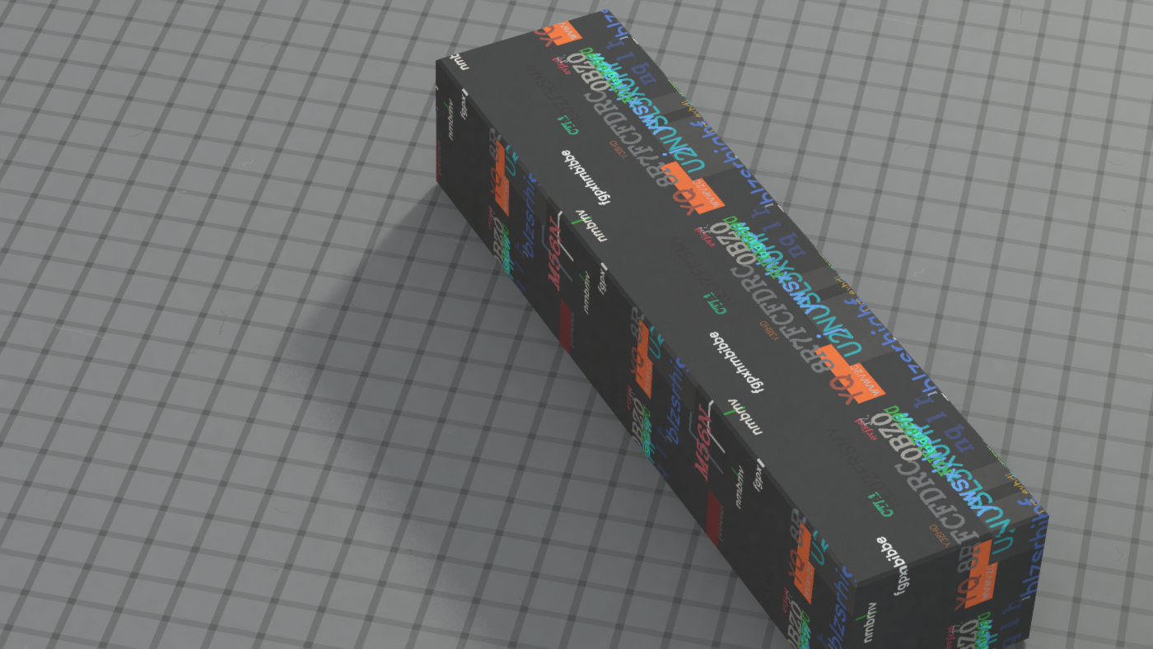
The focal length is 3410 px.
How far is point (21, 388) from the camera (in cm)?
81.5
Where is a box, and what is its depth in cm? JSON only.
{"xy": [735, 349], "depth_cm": 77.1}
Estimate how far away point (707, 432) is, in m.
0.764
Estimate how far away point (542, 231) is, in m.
0.819
